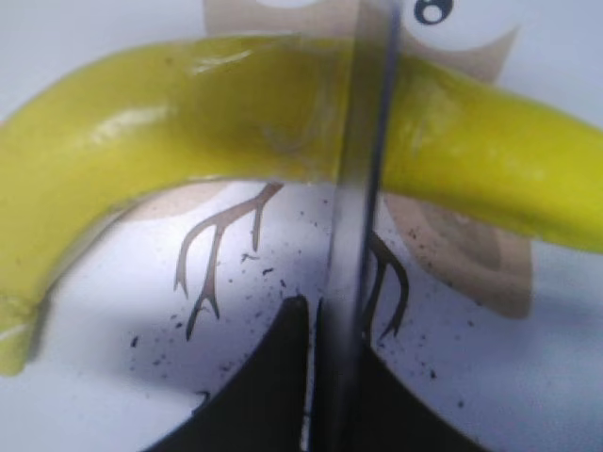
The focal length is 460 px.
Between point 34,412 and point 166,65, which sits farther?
point 34,412

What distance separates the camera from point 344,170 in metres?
0.107

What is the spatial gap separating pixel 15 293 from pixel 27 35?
70mm

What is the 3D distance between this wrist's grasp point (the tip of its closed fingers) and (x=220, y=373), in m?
0.036

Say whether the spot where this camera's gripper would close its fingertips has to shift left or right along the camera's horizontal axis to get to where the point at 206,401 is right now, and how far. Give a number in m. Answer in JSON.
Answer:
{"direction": "left", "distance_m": 0.031}

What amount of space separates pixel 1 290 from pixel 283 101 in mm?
84

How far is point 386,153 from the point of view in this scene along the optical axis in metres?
0.104

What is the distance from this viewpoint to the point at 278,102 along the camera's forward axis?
9.9 centimetres

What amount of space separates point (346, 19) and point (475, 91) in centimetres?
4.6

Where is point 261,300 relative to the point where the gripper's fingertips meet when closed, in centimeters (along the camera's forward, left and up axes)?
(1.6, 1.5, 0.6)

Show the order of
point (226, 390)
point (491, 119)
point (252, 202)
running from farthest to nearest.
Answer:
point (252, 202), point (491, 119), point (226, 390)

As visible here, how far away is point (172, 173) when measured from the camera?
0.104 metres

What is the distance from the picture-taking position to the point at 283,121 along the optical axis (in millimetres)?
101

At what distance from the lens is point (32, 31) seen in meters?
0.128

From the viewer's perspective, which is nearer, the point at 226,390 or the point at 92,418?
the point at 226,390

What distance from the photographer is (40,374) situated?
13.6 cm

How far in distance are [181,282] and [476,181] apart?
0.085 m

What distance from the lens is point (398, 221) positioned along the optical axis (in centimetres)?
13.4

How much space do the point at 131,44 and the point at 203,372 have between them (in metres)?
0.096

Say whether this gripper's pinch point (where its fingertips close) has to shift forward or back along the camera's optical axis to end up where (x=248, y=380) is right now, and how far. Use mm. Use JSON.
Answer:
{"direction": "back", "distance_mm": 40}

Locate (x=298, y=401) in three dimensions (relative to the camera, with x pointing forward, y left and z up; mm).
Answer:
(78, 1, -32)

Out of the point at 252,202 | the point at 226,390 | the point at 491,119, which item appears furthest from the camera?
the point at 252,202

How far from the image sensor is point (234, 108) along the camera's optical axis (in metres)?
0.098

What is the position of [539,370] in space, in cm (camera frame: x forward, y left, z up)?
(14.3, -7.2, -4.9)

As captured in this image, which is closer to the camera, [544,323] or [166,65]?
[166,65]

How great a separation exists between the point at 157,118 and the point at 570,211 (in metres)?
0.095

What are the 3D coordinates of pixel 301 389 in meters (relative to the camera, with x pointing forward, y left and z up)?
(0.086, 0.000, -0.033)
